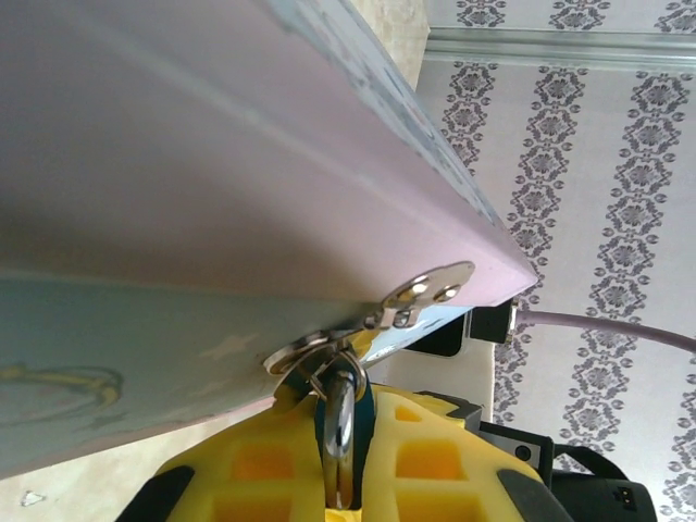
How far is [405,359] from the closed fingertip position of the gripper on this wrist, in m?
0.115

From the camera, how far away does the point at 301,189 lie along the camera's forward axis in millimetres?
47

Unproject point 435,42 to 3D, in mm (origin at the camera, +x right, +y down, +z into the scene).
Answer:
(157, -366, 702)

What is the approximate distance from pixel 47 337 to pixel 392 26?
0.518m

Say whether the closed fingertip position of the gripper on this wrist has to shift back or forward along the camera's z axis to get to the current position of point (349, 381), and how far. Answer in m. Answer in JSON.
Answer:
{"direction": "back", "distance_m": 0.020}

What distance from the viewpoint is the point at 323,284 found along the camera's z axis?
65 mm

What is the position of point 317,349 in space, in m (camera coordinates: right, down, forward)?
(-0.004, 0.016, 0.079)

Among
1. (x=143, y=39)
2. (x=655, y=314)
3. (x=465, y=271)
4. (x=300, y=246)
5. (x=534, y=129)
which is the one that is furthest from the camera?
(x=534, y=129)

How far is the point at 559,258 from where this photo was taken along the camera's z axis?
63.7 centimetres

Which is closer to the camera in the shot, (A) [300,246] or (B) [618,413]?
(A) [300,246]

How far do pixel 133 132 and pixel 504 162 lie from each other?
2.338 ft

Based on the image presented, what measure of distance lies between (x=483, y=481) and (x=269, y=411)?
0.136 ft

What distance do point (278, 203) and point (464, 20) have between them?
747 millimetres

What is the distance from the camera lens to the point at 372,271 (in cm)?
6.9

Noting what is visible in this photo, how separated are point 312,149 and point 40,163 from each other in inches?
0.93

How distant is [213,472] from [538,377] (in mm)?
662

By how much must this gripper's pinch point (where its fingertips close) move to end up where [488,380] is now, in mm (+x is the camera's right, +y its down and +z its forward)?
(66, 18, 100)

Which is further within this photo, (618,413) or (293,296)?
(618,413)

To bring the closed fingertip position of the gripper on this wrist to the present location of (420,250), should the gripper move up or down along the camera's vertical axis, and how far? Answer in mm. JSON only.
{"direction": "up", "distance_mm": 37}

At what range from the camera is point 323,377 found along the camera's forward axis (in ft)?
0.251

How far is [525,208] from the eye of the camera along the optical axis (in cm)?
65.8

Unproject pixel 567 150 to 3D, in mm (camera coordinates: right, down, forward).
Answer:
(346, -174, 648)

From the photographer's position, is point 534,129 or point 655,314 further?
point 534,129

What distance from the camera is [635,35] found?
1.992 feet

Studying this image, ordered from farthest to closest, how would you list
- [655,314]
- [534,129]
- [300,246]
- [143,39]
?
[534,129]
[655,314]
[300,246]
[143,39]

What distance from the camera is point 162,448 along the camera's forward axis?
0.246 metres

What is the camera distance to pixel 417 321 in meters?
0.096
